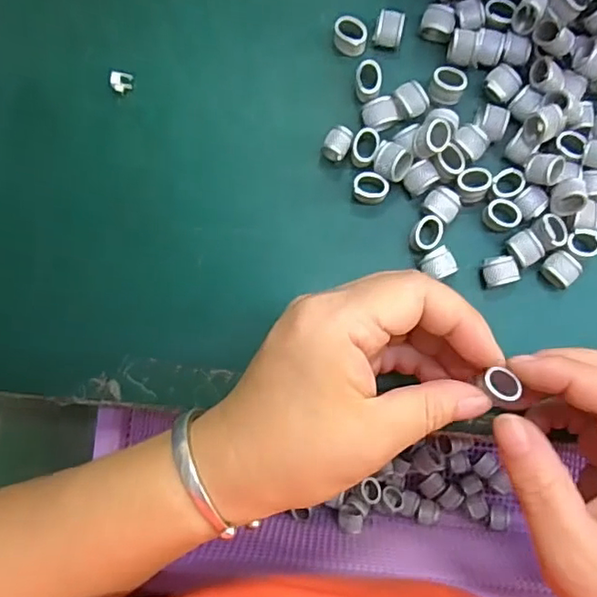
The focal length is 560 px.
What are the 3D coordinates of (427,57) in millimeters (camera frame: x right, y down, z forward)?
(65, -121, 285)

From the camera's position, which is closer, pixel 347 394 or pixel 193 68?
pixel 347 394

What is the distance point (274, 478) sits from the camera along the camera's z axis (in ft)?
0.624

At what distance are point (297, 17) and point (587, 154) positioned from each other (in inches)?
6.21

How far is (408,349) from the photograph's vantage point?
0.241 meters

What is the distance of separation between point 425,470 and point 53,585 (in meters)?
0.227

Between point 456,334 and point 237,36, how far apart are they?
0.190 m

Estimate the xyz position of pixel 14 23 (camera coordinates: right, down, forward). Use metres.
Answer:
(-0.140, -0.136, 0.295)

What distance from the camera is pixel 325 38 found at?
0.287 metres

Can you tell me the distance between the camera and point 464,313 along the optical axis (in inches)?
7.88

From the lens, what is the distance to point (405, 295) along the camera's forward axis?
194 mm

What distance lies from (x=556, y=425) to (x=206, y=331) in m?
0.172

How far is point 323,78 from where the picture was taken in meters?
0.286

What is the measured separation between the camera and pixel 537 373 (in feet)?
0.692

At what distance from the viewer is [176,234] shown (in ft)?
0.928

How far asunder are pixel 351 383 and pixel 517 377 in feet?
0.234

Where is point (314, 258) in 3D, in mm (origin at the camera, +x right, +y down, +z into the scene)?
(8, -20, 281)

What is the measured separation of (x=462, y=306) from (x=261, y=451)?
8.7 cm

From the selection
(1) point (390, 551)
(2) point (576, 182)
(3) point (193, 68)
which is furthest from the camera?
(1) point (390, 551)

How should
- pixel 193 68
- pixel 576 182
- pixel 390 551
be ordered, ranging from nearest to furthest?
pixel 576 182 → pixel 193 68 → pixel 390 551

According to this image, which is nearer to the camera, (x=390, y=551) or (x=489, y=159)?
(x=489, y=159)

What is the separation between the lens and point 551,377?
0.208m

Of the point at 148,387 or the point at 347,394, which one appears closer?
the point at 347,394
